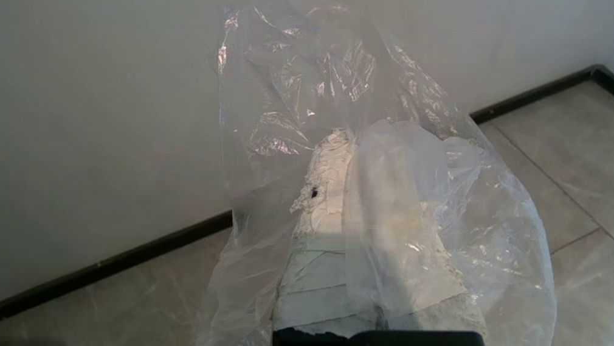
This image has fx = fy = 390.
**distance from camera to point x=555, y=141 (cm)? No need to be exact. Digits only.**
97

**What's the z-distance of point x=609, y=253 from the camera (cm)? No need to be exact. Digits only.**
77

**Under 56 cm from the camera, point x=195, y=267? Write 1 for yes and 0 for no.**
0

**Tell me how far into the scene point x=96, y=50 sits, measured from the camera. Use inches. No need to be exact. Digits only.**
21

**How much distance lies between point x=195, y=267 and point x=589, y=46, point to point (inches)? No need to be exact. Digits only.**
44

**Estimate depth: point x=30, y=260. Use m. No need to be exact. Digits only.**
0.76

